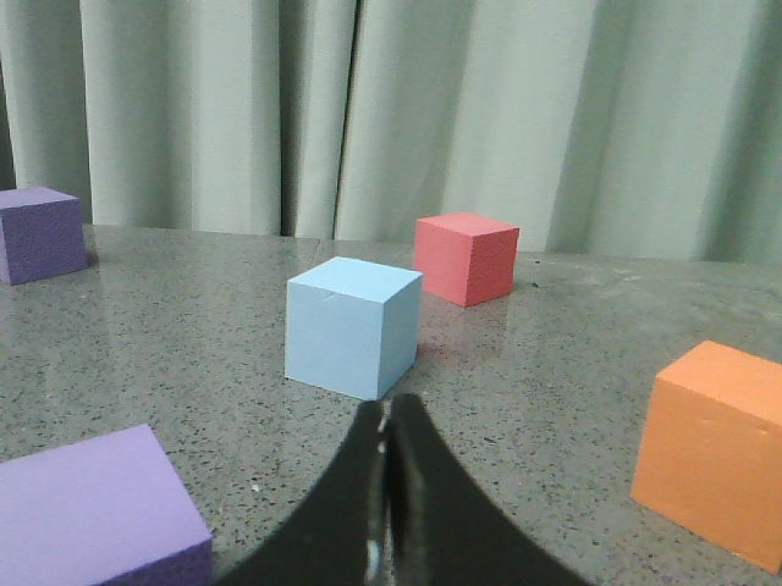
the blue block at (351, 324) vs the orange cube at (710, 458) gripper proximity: The orange cube.
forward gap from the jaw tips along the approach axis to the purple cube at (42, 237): 35.1 cm.
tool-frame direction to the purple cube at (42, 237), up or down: Down.
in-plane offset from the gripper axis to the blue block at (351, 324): Left 2.4 cm, down 6.7 cm.
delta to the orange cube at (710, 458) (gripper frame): Right 12.6 cm, down 8.2 cm, forward 10.6 cm.
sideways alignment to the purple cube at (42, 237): Left 27.2 cm.
